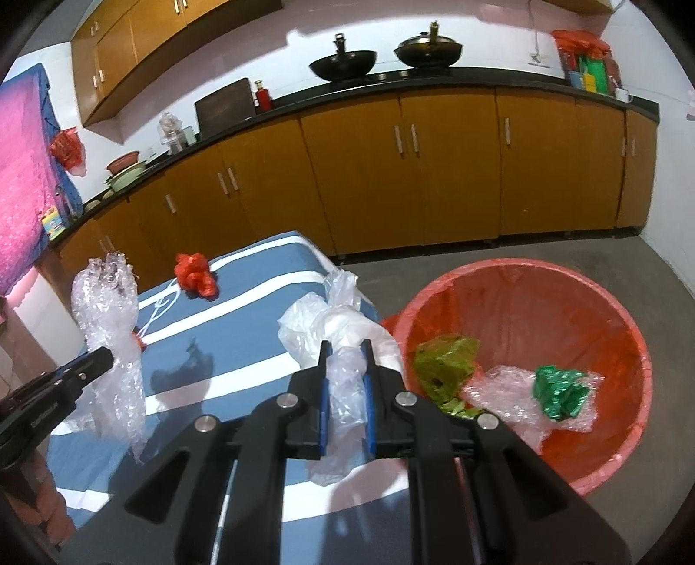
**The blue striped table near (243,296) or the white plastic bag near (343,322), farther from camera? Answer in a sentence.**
Of the blue striped table near (243,296) and the white plastic bag near (343,322), the one with the larger depth is the blue striped table.

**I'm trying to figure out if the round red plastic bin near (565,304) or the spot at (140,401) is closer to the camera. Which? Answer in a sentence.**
The round red plastic bin near (565,304) and the spot at (140,401) differ in depth, and the closer of them is the spot at (140,401).

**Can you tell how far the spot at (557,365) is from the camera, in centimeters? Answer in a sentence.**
The spot at (557,365) has a depth from the camera of 27.9 centimeters.

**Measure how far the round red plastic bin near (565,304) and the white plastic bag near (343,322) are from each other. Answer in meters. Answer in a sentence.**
From the round red plastic bin near (565,304) to the white plastic bag near (343,322) it is 0.309 meters.

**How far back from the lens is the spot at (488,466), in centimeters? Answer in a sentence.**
Measured from the camera, the spot at (488,466) is 4.6 centimeters away.

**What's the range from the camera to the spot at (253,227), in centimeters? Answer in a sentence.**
The spot at (253,227) appears at a camera distance of 118.6 centimeters.

